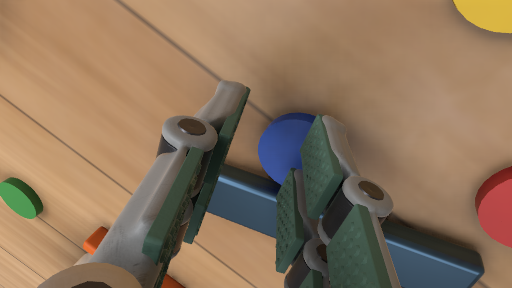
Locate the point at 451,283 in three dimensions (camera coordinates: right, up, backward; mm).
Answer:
(100, -71, -165)

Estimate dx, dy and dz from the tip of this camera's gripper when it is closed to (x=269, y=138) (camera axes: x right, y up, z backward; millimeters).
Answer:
(5, 13, -33)

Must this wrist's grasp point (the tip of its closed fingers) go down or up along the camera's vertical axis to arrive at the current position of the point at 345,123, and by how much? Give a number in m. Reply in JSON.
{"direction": "up", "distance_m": 0.020}

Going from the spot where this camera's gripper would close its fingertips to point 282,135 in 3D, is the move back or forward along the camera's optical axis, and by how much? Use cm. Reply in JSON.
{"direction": "forward", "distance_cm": 2.9}

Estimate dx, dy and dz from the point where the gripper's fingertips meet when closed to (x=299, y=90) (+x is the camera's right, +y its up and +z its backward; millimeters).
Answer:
(19, 36, -22)

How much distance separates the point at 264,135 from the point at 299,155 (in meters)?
0.021

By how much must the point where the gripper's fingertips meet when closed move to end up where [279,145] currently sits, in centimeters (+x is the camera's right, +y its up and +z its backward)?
(1.0, 0.9, -3.3)

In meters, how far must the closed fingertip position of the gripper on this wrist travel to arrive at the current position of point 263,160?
0.041

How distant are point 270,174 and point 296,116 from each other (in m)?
0.039

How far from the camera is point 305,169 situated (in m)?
0.129

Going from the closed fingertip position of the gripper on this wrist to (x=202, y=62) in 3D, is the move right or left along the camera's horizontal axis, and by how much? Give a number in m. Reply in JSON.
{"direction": "left", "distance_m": 0.030}

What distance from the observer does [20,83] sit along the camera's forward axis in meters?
0.230

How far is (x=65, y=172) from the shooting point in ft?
0.876

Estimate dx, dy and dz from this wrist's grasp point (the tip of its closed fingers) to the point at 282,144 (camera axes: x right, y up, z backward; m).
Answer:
(0.011, 0.010, -0.032)

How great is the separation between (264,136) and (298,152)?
19 millimetres

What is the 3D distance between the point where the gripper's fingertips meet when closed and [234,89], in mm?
35

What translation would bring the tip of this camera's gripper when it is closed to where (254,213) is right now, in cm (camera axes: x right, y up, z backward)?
(-0.3, -3.1, -5.5)

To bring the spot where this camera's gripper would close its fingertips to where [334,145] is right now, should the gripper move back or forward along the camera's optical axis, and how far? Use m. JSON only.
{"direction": "back", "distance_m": 0.019}

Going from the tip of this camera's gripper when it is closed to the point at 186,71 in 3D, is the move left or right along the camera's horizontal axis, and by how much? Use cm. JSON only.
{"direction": "left", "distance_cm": 4.0}

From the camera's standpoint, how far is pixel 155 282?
0.063 m
